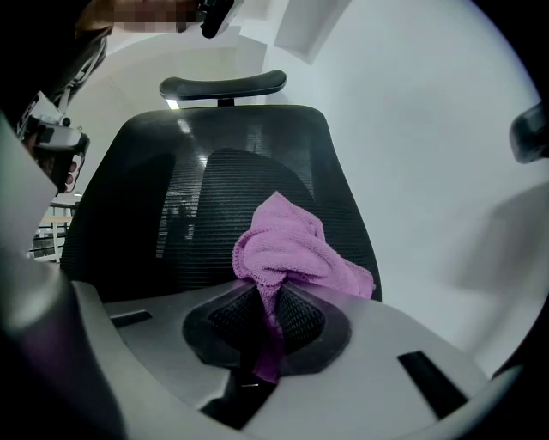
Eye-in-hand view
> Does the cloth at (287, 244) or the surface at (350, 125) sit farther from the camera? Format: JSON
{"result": "surface at (350, 125)"}
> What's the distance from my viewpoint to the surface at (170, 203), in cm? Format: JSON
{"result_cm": 12.8}
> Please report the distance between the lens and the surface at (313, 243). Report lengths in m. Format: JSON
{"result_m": 0.096}
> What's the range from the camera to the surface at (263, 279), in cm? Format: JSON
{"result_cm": 8.8}
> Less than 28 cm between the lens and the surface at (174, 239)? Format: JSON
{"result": true}
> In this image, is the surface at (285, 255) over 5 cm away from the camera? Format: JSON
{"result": true}
